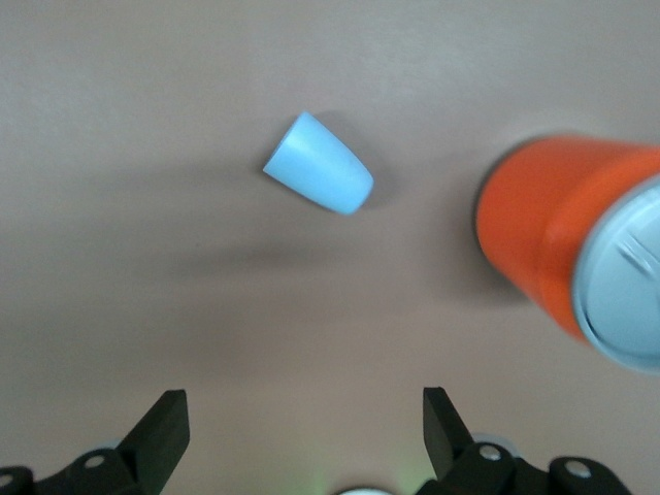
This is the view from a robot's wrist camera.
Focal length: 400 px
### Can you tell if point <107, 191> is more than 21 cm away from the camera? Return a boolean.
True

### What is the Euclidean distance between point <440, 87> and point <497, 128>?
Approximately 8.0 cm.

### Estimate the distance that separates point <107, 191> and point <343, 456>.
~50.7 cm

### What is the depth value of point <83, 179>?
Close to 47.6 cm.

